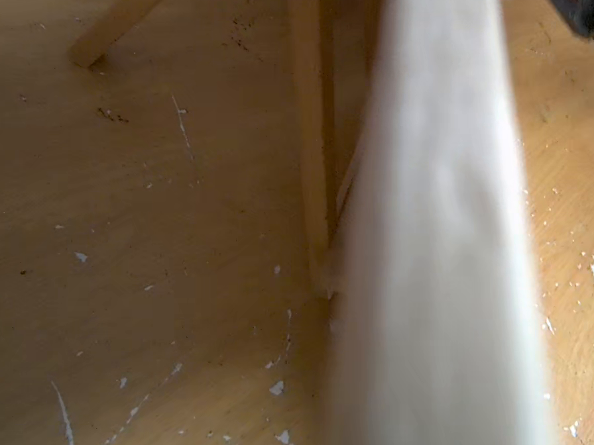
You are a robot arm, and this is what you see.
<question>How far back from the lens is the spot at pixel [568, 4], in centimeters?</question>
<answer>34.0 centimeters</answer>
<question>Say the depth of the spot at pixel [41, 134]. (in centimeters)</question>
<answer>32.4 centimeters</answer>
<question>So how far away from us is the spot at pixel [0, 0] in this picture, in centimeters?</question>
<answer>35.5 centimeters</answer>
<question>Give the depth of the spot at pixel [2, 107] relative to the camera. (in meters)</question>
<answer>0.325 meters</answer>
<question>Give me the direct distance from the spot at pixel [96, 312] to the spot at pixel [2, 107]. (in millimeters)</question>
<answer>135 millimeters</answer>
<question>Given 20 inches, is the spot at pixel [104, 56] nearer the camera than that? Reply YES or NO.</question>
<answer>YES</answer>
